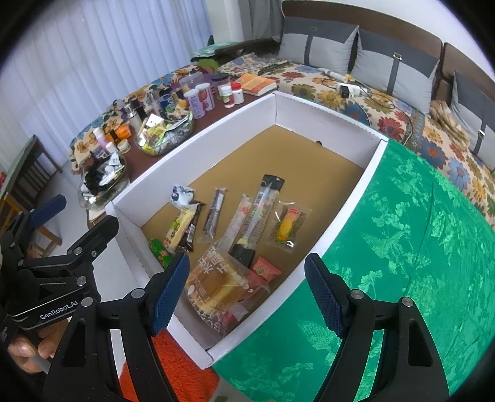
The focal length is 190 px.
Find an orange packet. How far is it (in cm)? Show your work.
Location: (266, 270)
Opposite edges: (255, 262), (275, 277)
Span in pixels = sqrt((275 - 255)^2 + (277 - 262)^2) = 25 px
Actual span ≈ 3.7 cm
Distance from the camera = focal length * actual span / span in pixels = 190 * 3.7 / 25 = 28.1 cm
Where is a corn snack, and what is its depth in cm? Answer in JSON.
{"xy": [286, 227], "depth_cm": 30.4}
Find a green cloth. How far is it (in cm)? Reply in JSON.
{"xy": [402, 235], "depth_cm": 27.9}
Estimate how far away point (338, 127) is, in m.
0.361
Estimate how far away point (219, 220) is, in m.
0.348
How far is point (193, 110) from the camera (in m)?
0.676
